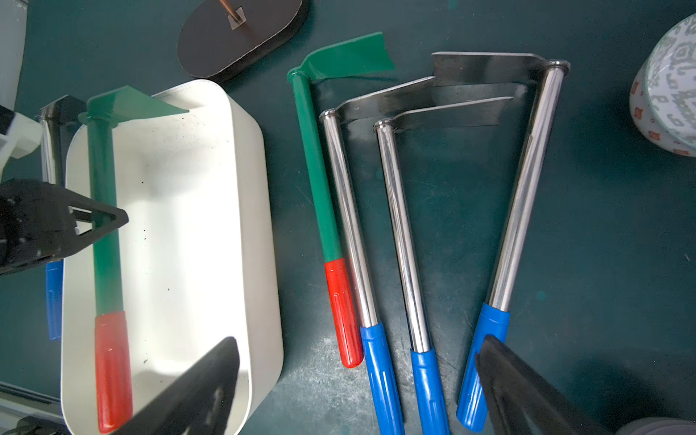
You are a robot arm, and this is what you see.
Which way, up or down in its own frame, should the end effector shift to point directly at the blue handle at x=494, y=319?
down
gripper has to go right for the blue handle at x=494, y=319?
Yep.
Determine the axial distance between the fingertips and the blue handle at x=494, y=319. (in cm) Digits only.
10.8
